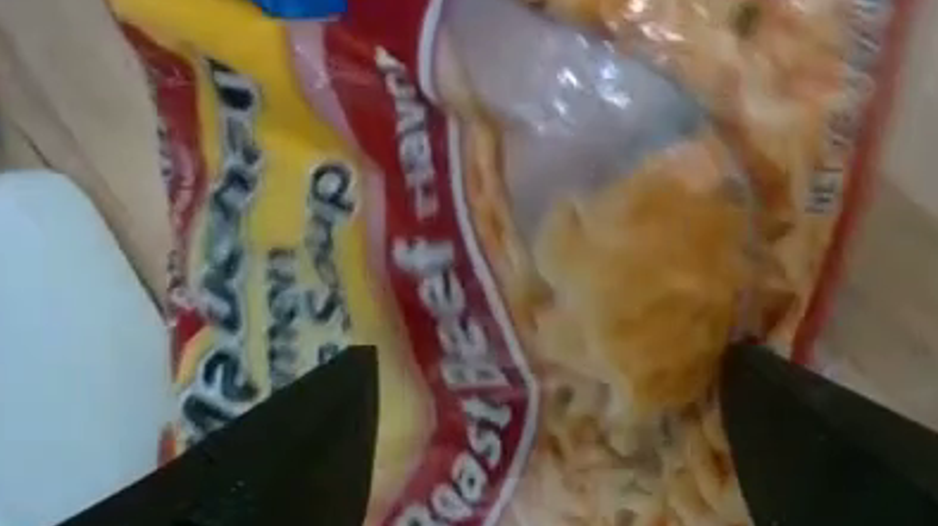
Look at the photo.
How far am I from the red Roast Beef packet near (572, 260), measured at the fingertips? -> Approx. 20 mm.
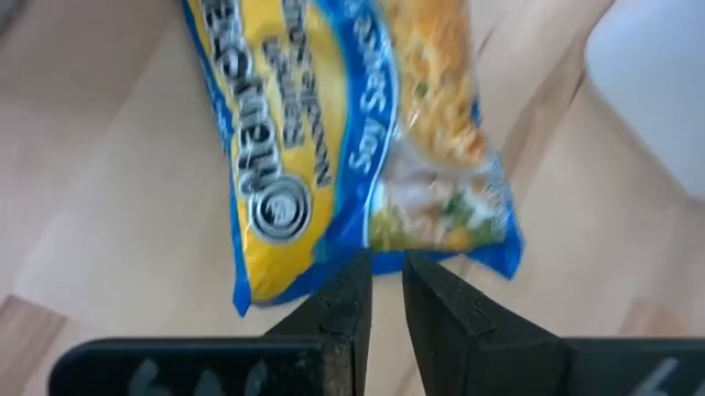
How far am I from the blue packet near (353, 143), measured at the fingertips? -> Approx. 45 mm.
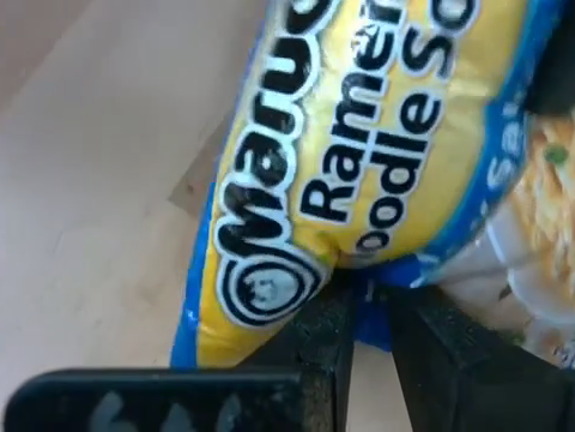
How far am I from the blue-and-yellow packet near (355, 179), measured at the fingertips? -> Approx. 50 mm.
